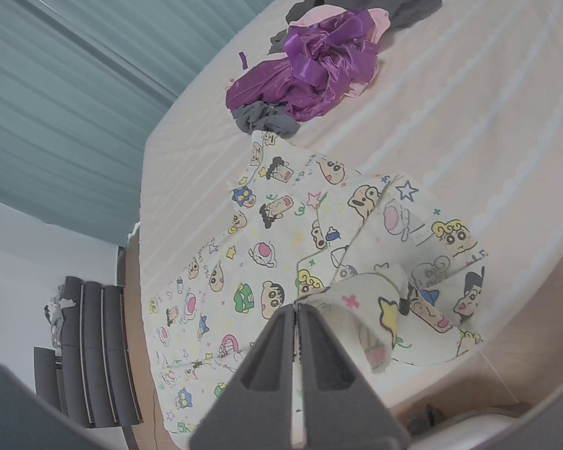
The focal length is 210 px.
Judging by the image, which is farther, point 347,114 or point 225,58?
point 225,58

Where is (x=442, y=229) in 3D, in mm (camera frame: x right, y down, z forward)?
(170, 9, 194)

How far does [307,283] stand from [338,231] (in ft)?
0.247

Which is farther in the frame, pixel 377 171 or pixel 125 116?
pixel 125 116

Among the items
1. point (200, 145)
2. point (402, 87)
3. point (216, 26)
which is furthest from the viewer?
point (216, 26)

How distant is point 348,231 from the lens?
25.3 cm

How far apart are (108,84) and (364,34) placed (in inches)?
63.17

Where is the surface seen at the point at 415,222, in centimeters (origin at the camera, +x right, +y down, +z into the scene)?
(15.0, 0.0, 21.8)

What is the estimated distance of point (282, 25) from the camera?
1.918 feet

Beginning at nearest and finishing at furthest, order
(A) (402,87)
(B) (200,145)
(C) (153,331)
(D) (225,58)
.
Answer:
1. (A) (402,87)
2. (C) (153,331)
3. (B) (200,145)
4. (D) (225,58)

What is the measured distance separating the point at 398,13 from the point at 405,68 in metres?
0.138

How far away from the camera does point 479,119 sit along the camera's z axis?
18.7cm

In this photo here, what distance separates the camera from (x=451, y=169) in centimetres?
20.4

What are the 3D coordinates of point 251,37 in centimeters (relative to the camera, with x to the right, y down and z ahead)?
(-14.0, -81.0, 72.1)

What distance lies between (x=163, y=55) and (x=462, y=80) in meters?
1.576

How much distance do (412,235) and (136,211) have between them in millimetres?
2240

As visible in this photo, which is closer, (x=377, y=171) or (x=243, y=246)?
(x=377, y=171)

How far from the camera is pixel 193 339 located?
380mm

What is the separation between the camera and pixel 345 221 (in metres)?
0.253

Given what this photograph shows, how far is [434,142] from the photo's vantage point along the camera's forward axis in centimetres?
22.3

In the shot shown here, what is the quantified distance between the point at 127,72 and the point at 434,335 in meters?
1.770

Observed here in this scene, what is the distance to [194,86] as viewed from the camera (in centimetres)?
93.3

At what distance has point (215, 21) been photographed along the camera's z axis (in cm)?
98.9
